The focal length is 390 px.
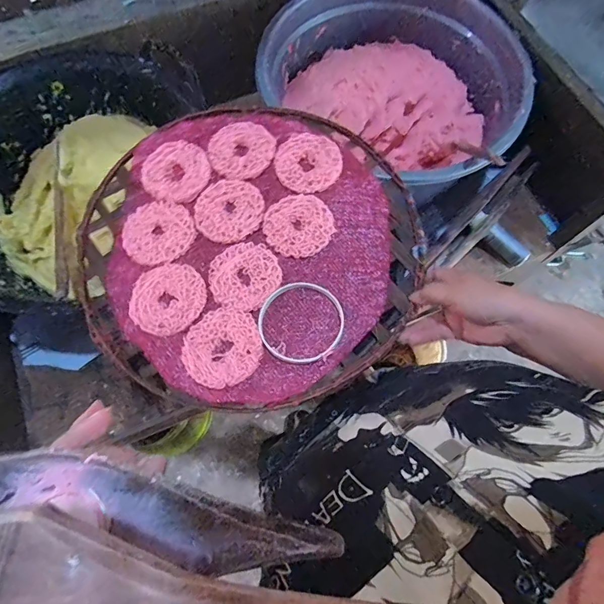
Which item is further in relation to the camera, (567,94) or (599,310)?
(599,310)

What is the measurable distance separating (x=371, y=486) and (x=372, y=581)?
6.0 cm

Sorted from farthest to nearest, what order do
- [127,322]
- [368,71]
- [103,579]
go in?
1. [368,71]
2. [127,322]
3. [103,579]

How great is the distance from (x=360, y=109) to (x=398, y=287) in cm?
40.0

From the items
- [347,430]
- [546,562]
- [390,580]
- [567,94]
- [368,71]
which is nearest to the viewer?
[546,562]

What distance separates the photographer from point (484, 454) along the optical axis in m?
0.246

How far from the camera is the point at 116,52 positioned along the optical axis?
609 millimetres

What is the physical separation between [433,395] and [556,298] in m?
1.412

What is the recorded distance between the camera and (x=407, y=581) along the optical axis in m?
0.207

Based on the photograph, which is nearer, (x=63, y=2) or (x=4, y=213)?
(x=4, y=213)

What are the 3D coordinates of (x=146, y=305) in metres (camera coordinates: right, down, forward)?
(-0.166, 0.004, 0.421)

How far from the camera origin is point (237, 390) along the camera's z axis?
39.3cm

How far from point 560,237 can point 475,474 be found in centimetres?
57.8

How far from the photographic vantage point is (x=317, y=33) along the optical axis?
69.6 cm

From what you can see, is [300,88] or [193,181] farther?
[300,88]

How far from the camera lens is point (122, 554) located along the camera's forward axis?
130mm

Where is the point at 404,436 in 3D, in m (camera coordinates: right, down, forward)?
(0.076, 0.099, 0.289)

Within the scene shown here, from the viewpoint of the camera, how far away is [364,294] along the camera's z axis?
16.94 inches

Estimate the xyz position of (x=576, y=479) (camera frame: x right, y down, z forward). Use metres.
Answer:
(0.146, 0.095, 0.209)

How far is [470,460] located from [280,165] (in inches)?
14.97

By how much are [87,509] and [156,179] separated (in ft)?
1.275

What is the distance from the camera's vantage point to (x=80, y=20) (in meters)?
0.713

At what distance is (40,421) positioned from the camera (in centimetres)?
59.1
